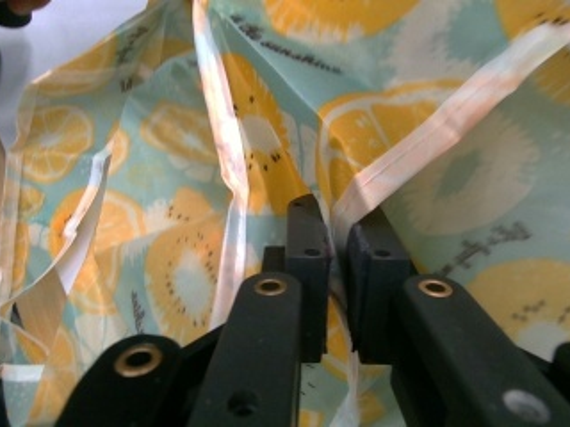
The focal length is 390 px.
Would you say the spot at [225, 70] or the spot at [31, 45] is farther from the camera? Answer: Farther: the spot at [31, 45]
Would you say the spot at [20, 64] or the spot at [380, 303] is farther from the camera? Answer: Farther: the spot at [20, 64]
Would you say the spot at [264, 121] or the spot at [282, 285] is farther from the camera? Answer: Farther: the spot at [264, 121]
